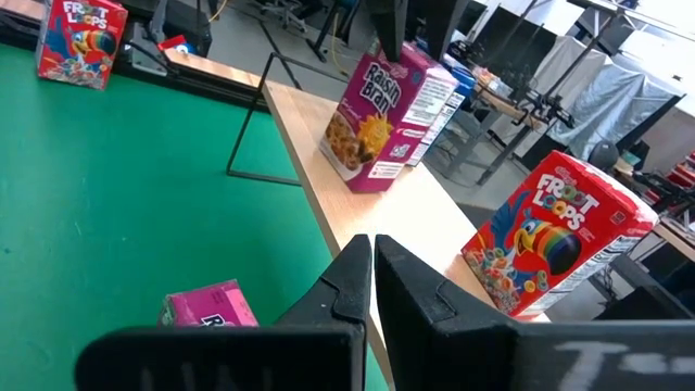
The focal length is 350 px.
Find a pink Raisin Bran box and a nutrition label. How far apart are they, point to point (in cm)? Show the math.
Pink Raisin Bran box: pixel (396, 93), depth ≈ 27.9 cm
Nutrition label: pixel (436, 91), depth ≈ 27.7 cm
Difference across the image ≈ 3.1 cm
Depth difference = 27.9 - 27.7 = 0.2 cm
Total distance = √(difference across the image² + depth difference²) = √(3.1² + 0.2²) = 3.1 cm
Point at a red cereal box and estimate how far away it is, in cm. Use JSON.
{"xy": [572, 218], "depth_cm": 24.8}
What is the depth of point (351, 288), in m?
0.07
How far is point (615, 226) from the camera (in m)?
0.23
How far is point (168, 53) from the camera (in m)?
0.64
